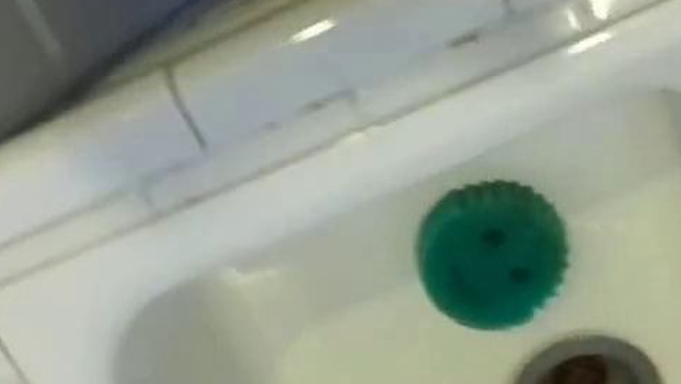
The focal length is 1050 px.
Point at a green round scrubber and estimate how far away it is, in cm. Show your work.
Location: (492, 254)
Edge pixels: (417, 255), (568, 255)
Span in the image = 568 - 417 = 151 px
True span: about 10.1 cm
Distance from the camera = focal length * true span / span in the image = 1050 * 10.1 / 151 = 70.2 cm
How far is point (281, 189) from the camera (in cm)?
50.6
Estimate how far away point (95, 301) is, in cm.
53.4
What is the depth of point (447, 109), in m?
0.489
